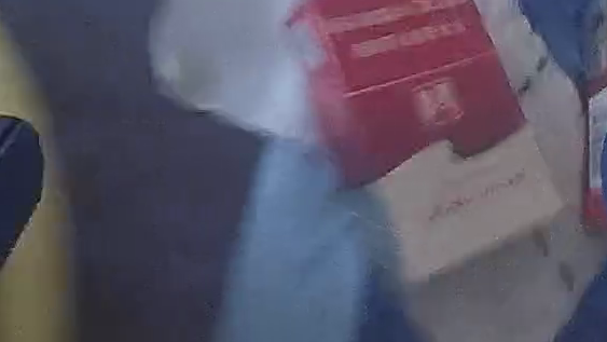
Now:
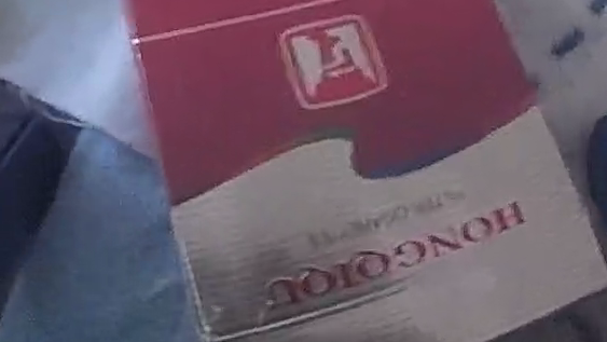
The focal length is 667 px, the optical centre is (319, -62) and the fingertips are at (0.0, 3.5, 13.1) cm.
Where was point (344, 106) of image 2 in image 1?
[445, 125]
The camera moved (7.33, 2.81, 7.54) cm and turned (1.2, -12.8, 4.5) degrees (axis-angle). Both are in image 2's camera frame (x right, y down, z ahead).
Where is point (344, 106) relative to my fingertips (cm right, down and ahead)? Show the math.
In image 1: (445, 125)
Lens distortion: small
Corrected for the turn = (445, 125) rotated by (-1.2, 12.8, -4.5) degrees = (627, 137)
Disparity in x = 627 - 344 = 283 px
Pixels from centre = 627 - 319 = 308 px
Depth = (focal length × move right - pixels from centre × move ahead) / disparity = (667 × 7.33 - 308 × 7.54) / 283 = (4889.11 - 2322.32) / 283 = 2566.79 / 283 = 9.1 cm
Right of the camera = (x - centre x) × depth / focal length = (344 - 319) × 9.1 / 667 = 0.3 cm
Down from the camera = (y - centre y) × depth / focal length = (106 - (-62)) × 9.1 / 667 = 2.3 cm
From the fingertips = (right, down, depth) - fingertips = (0.3, 2.3, 9.1) - (0.0, 3.5, 13.1) = (0.3, -1.2, -4.0) cm
Is that point where the fingertips would close? no
